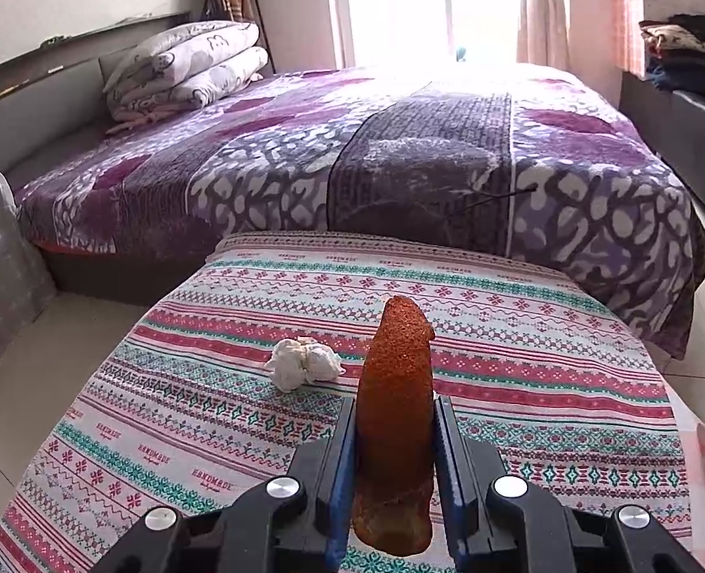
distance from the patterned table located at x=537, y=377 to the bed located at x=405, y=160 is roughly 35.5 centimeters
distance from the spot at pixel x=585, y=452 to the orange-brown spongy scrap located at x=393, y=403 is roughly 24.0 centimeters
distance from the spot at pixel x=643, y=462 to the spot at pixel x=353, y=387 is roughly 25.4 centimeters
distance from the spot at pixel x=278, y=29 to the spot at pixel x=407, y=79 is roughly 170.6 centimeters
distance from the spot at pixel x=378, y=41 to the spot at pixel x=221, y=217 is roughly 224.2 centimeters
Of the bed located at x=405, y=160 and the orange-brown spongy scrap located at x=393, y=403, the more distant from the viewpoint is the bed.
